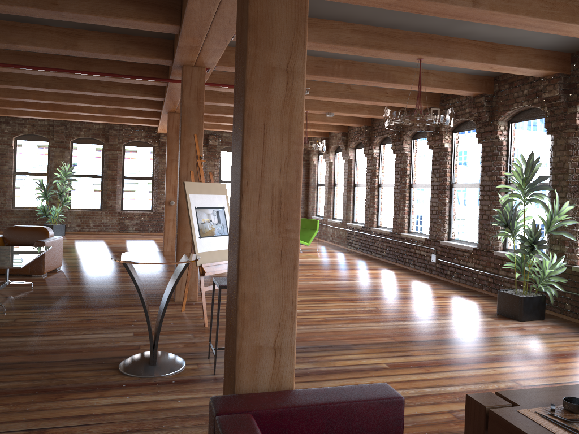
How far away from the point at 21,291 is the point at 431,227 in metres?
6.88

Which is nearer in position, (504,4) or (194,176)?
(504,4)

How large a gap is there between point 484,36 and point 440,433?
448cm

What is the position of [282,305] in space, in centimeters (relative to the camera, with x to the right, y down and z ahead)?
(-3, 52, 234)

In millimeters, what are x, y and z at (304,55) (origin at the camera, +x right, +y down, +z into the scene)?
(70, -647, 2343)

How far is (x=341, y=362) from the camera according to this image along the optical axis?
175 inches

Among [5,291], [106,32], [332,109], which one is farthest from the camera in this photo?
[332,109]

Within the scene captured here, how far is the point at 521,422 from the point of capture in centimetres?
215

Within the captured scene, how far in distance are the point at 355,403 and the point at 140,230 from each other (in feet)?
45.6

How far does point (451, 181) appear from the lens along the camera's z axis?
9134mm

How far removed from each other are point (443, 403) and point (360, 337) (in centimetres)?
165

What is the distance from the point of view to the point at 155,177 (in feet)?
50.5

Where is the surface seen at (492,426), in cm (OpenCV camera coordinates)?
(91, 104, 225)

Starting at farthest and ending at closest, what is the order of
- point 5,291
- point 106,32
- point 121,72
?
point 121,72
point 5,291
point 106,32

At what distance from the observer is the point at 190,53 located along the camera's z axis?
5.93 meters

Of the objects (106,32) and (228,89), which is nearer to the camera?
(106,32)

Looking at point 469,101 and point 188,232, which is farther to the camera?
point 469,101

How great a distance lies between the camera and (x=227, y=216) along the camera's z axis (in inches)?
239

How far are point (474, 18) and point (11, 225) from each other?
45.7ft

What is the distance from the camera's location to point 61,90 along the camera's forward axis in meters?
8.81

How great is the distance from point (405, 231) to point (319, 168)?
6058 mm

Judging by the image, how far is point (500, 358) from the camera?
4.72 m

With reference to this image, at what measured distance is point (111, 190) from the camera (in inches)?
591
